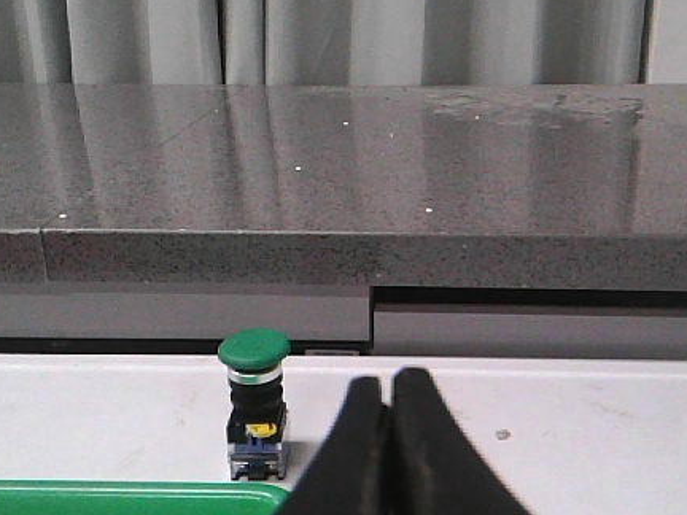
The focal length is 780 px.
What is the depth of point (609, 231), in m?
0.53
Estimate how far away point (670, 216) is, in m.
0.56
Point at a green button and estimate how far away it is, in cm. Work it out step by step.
Location: (250, 348)
Endpoints: (218, 354), (289, 345)
Size in pixels = sqrt((289 - 218)^2 + (354 - 345)^2) = 72 px
Physical size ≈ 3.8 cm
Depth = focal length * physical size / size in pixels = 780 * 3.8 / 72 = 41.2 cm
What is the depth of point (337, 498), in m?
0.08
